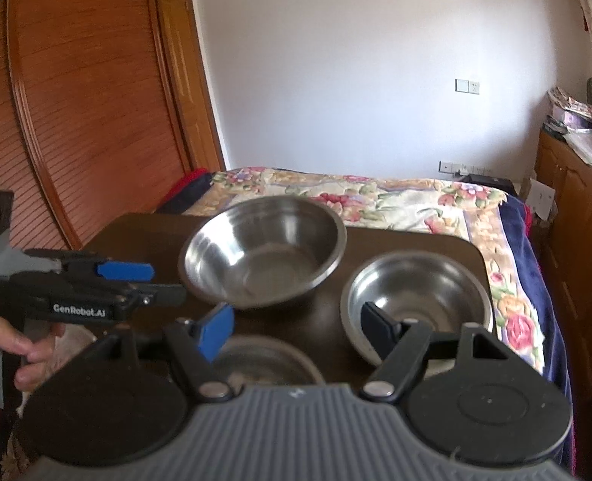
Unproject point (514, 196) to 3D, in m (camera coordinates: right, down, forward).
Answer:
(1.368, -0.282, 1.332)

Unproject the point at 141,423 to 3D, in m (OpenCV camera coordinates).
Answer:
(-0.033, 0.038, 0.042)

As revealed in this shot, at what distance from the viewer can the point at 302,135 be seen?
1.956 meters

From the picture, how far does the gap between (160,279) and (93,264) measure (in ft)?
0.438

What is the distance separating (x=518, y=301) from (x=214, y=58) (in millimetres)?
2330

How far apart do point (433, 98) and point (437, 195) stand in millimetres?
875

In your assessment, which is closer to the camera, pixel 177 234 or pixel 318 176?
pixel 177 234

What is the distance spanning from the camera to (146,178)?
1.036 m

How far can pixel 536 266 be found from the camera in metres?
0.674

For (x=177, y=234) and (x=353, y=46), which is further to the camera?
(x=353, y=46)

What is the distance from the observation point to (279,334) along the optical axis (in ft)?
0.805

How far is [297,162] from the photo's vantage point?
6.924 feet

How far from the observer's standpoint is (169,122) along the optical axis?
1.094m

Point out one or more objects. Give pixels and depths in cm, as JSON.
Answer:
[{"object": "large steel bowl", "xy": [257, 251], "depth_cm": 32.8}, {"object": "dark table", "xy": [391, 239], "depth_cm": 32.6}, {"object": "smaller steel bowl", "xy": [414, 296], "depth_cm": 23.7}, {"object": "floral quilt", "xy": [409, 197], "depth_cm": 105.4}]

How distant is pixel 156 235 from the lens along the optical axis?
0.417 m

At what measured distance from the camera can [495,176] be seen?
1.523m

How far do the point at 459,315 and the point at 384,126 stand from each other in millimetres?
1766

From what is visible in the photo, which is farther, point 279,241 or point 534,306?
point 534,306
